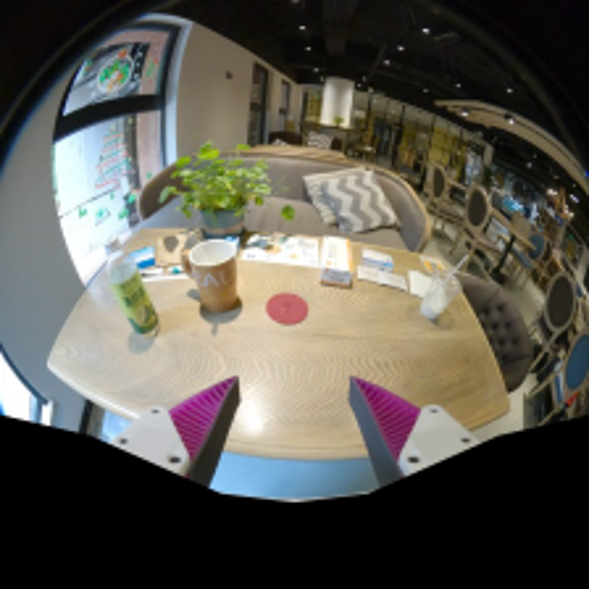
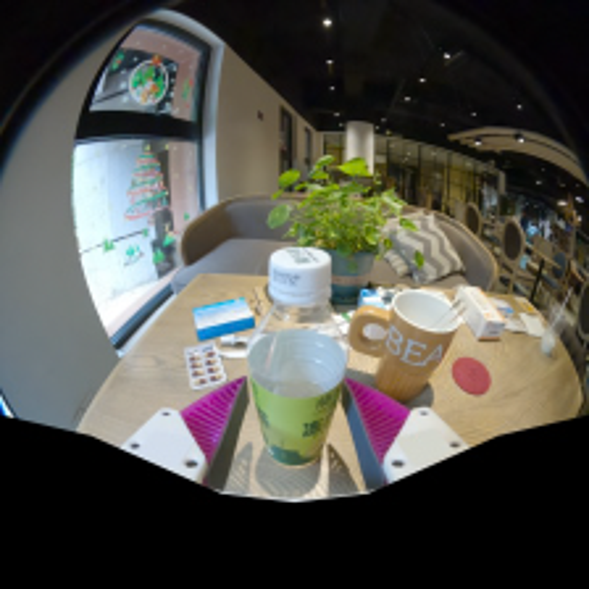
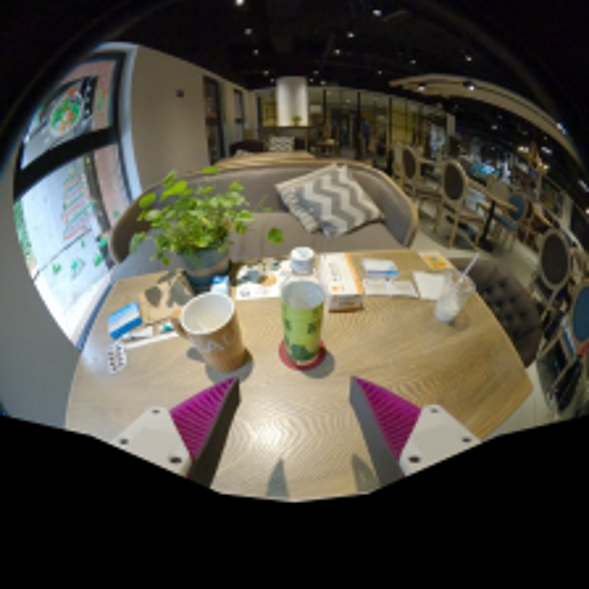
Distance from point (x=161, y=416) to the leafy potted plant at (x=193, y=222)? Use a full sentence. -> The 3D distance between the leafy potted plant at (x=193, y=222) and point (x=161, y=416) comes to 45.3 cm.
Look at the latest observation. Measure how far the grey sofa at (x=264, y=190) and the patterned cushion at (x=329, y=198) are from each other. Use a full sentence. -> Measured point to point, the grey sofa at (x=264, y=190) and the patterned cushion at (x=329, y=198) are 50.3 cm apart.
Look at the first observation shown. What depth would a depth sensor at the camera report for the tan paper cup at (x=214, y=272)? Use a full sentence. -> The distance from the camera to the tan paper cup at (x=214, y=272) is 38.6 cm.
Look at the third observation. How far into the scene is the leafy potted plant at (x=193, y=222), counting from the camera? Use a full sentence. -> The leafy potted plant at (x=193, y=222) lies at roughly 44.9 cm from the camera.
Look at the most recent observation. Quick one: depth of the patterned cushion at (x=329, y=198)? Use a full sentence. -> The camera sees the patterned cushion at (x=329, y=198) at a depth of 120.8 cm.
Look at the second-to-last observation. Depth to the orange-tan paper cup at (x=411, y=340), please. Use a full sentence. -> The orange-tan paper cup at (x=411, y=340) lies at roughly 21.5 cm from the camera.
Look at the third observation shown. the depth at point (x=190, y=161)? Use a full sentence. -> In camera coordinates, point (x=190, y=161) has a depth of 226.2 cm.
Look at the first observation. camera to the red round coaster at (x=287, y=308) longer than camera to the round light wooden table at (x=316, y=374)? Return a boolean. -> True
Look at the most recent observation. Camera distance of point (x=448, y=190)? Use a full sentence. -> The z-distance from the camera to point (x=448, y=190) is 190.3 cm.
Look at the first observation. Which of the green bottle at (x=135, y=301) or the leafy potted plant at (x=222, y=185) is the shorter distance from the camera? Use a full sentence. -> Between the green bottle at (x=135, y=301) and the leafy potted plant at (x=222, y=185), the one closer to the camera is the green bottle.
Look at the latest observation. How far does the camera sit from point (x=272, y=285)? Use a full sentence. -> Seen from the camera, point (x=272, y=285) lies at a depth of 58.1 cm.
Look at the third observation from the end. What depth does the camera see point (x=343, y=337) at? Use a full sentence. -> The distance between the lens and point (x=343, y=337) is 45.0 cm.
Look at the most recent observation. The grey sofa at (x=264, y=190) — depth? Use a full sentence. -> By my estimate, the grey sofa at (x=264, y=190) is 145.1 cm from the camera.
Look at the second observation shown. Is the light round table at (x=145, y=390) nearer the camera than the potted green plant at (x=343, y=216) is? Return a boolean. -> True
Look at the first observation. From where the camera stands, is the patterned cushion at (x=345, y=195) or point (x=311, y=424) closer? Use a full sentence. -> For the patterned cushion at (x=345, y=195) versus point (x=311, y=424), closer to the camera is point (x=311, y=424).
